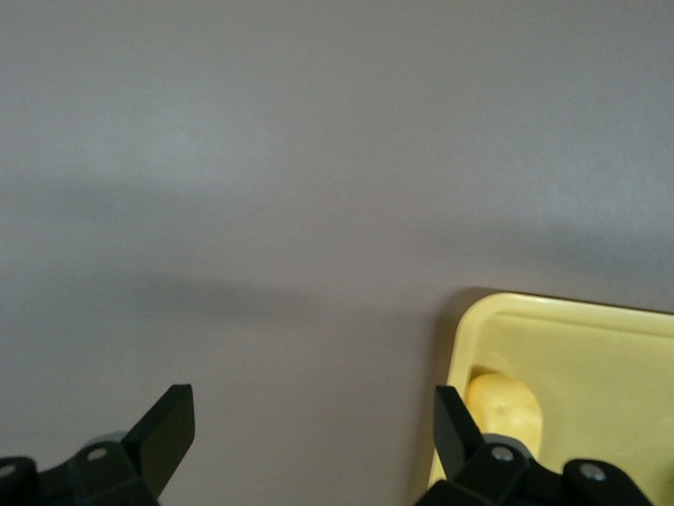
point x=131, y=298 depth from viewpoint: 35.5cm
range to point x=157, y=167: 33.8cm
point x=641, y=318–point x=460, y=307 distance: 13.2cm
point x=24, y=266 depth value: 35.9cm
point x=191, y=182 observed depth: 33.8cm
